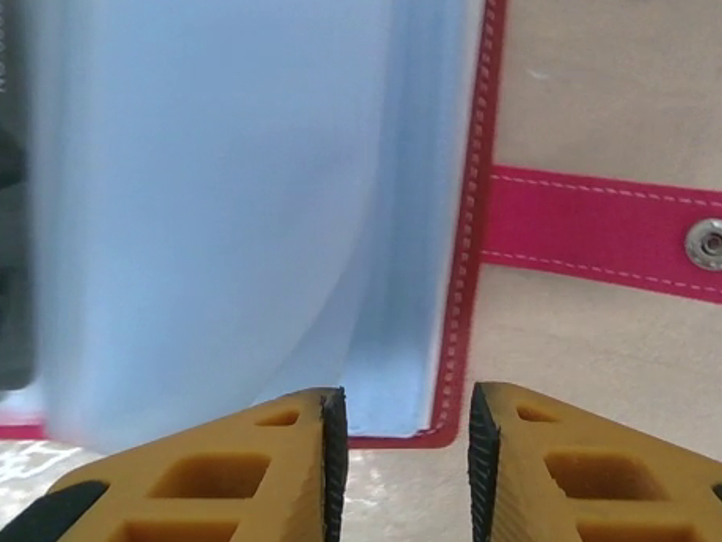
<question>Is the shortest distance from the wallet at (274,203) to the gripper's pointing ray at most 20 mm? Yes or no?</question>
<answer>no</answer>
<question>Looking at this image, would you say the gripper sits to the right of the card holder at (653,237)? Yes or no?</question>
<answer>no</answer>
<question>Is it true that advancing the gripper 20 mm would make its fingertips undershoot the card holder at (653,237)? Yes or no?</question>
<answer>yes</answer>
